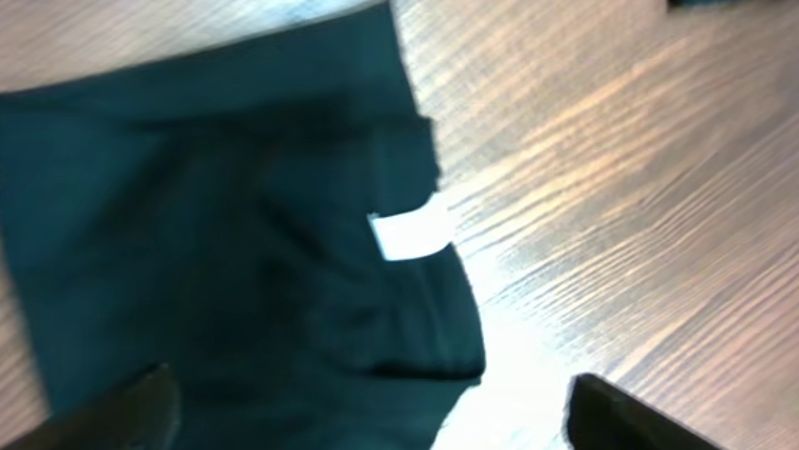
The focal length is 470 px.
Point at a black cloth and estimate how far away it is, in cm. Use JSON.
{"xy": [194, 172], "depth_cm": 20.8}
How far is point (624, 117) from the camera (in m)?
0.268
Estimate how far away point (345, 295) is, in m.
0.218
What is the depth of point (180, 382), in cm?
21.2
